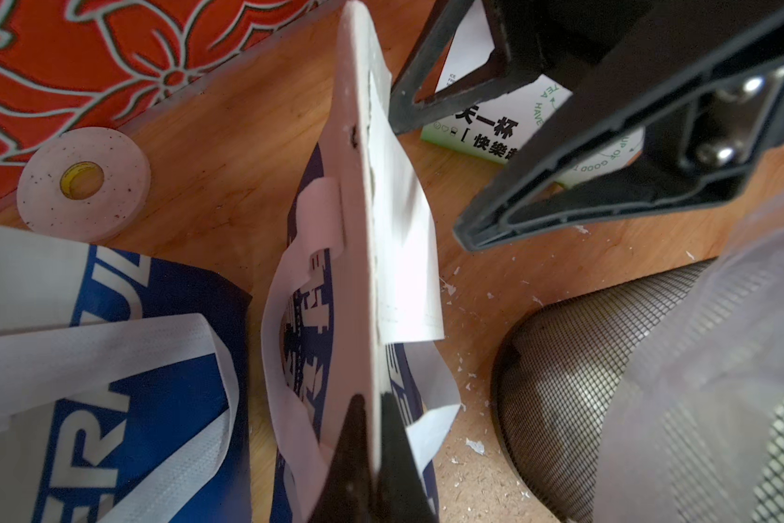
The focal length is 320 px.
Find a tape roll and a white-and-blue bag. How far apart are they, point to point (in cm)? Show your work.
Tape roll: at (87, 150), depth ≈ 33.8 cm
White-and-blue bag: at (81, 347), depth ≈ 12.9 cm
Difference across the image ≈ 22.5 cm
Depth difference = 33.8 - 12.9 = 20.9 cm
Straight-line distance = √(difference across the image² + depth difference²) = √(22.5² + 20.9²) = 30.7 cm
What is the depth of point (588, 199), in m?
0.097
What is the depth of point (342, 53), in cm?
9.7
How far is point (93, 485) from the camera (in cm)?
13.2
